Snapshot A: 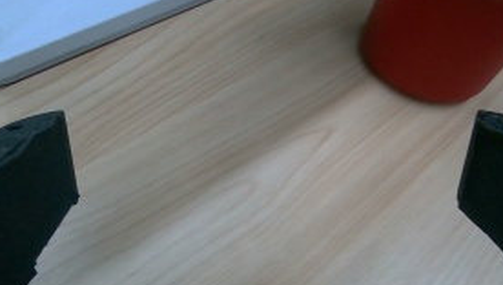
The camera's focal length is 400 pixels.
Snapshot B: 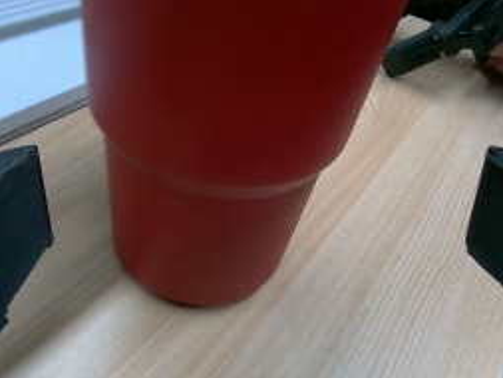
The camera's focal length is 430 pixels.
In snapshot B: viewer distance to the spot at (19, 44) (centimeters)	26.3
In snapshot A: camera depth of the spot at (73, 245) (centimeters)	13.7
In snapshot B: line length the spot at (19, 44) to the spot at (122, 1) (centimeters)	21.9
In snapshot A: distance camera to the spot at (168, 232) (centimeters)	14.5
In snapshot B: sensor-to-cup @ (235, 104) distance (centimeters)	9.7
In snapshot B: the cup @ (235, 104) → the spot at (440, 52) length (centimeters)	27.9
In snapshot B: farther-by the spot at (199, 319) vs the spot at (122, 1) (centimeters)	7.1
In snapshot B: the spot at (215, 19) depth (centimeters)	8.3
